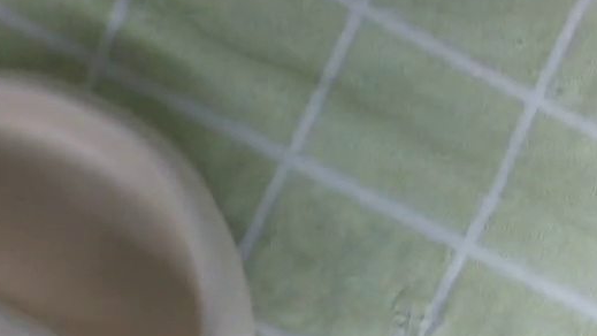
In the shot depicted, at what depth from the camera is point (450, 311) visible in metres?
0.254

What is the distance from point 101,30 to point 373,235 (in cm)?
7.9

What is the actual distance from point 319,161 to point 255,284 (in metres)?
0.033

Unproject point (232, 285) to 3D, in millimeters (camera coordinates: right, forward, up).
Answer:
(-15, 235, -26)

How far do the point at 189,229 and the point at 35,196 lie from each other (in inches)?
1.34

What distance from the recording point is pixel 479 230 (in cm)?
25.3

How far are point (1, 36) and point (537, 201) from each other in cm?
13.2

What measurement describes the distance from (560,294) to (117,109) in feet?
0.377

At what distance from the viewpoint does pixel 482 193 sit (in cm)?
25.3

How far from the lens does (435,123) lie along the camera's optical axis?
0.828 feet

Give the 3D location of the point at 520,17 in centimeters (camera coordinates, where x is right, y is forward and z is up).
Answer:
(5.4, 25.3, 3.7)

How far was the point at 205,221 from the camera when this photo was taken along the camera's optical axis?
231 mm

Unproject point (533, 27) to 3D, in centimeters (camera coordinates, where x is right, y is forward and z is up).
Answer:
(5.7, 25.3, 3.4)

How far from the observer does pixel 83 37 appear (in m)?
0.250

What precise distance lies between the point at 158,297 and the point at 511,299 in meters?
0.087

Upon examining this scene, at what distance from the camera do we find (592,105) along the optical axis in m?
0.254

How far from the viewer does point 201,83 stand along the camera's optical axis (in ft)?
0.821

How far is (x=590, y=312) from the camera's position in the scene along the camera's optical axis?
255 mm
